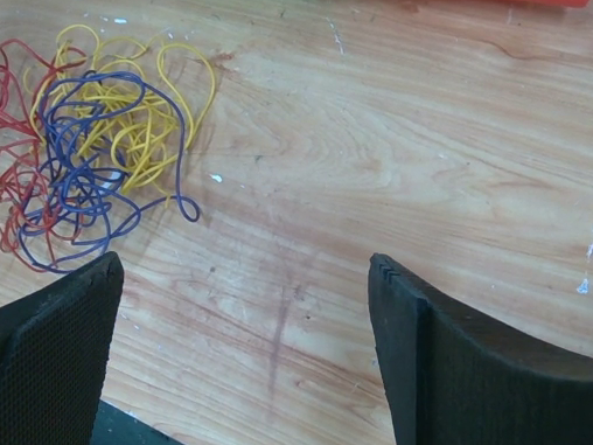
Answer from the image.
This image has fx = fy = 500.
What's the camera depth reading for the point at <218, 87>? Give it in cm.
28.7
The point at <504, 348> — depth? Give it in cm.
8.2
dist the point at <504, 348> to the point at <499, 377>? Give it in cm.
1.4
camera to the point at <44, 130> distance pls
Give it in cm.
30.3
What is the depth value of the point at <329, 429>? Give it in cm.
25.1
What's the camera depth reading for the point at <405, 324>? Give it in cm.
11.2
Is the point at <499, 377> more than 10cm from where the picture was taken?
no
